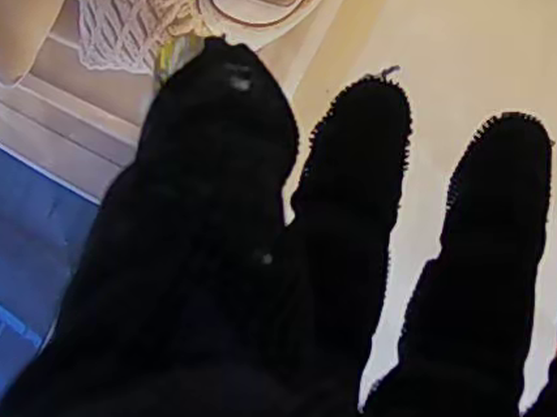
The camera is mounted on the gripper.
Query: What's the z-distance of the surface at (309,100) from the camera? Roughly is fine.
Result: In camera coordinates, the surface at (309,100) has a depth of 592 mm.
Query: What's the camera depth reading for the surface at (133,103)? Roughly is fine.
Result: The estimated depth of the surface at (133,103) from the camera is 661 mm.
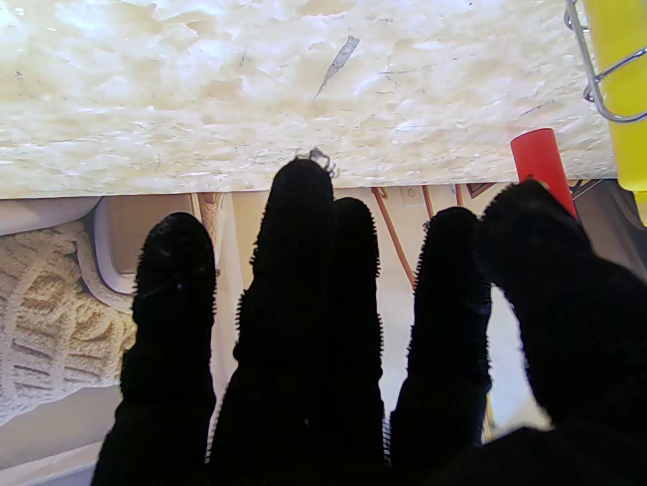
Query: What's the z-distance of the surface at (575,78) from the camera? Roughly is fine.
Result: In camera coordinates, the surface at (575,78) has a depth of 295 mm.
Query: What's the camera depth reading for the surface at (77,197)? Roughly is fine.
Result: The estimated depth of the surface at (77,197) from the camera is 393 mm.
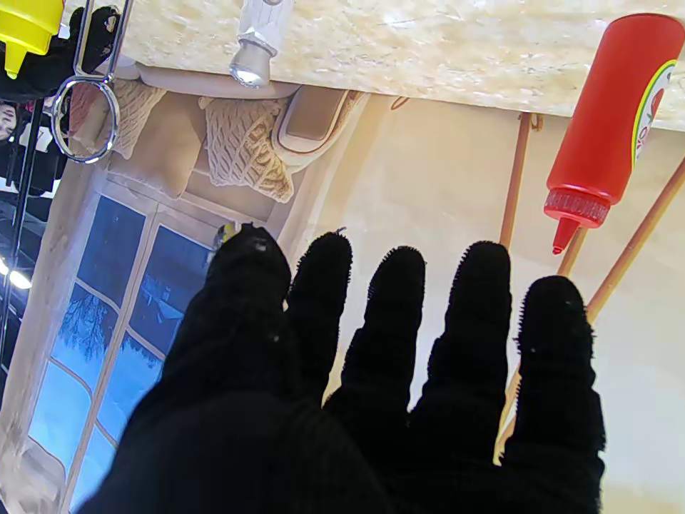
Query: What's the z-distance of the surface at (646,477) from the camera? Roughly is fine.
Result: In camera coordinates, the surface at (646,477) has a depth of 382 mm.
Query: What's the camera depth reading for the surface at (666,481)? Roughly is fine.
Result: The estimated depth of the surface at (666,481) from the camera is 373 mm.
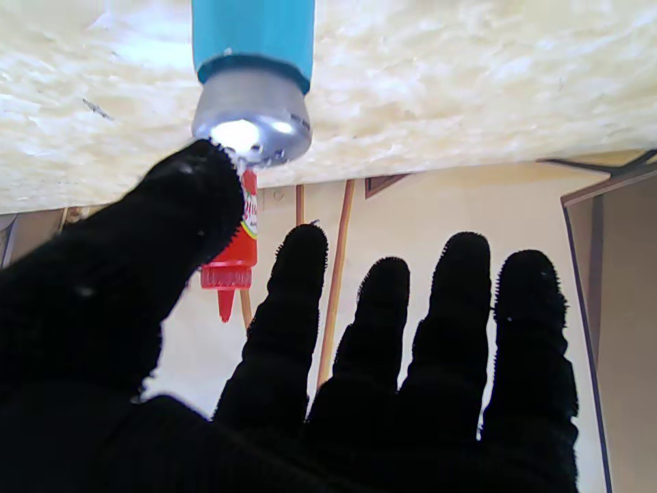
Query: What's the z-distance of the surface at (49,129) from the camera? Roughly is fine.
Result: In camera coordinates, the surface at (49,129) has a depth of 296 mm.
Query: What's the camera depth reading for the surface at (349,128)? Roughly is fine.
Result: The estimated depth of the surface at (349,128) from the camera is 312 mm.
